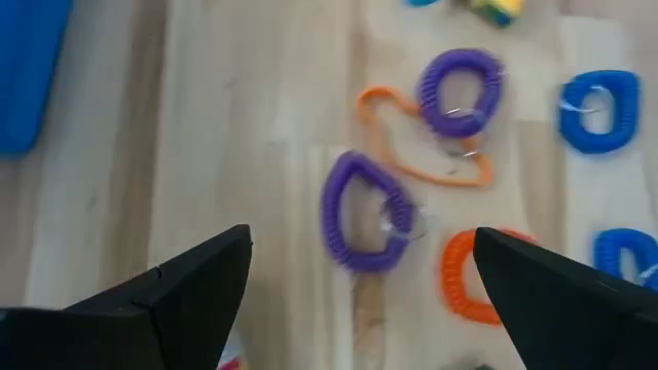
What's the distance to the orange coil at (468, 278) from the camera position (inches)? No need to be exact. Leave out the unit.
6

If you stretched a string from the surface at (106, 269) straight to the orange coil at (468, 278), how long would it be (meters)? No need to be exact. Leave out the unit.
0.16

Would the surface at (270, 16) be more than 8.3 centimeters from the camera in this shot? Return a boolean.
True

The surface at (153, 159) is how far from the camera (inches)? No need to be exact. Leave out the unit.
6

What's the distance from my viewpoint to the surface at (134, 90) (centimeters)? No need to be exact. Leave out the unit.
15

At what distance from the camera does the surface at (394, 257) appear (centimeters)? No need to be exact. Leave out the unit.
15

